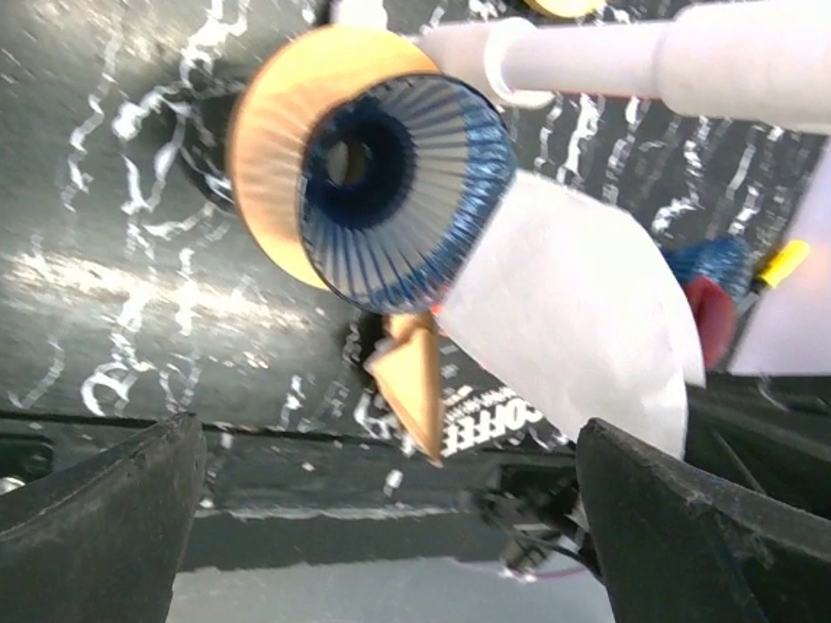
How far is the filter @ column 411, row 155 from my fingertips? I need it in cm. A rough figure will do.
Roughly 19 cm.
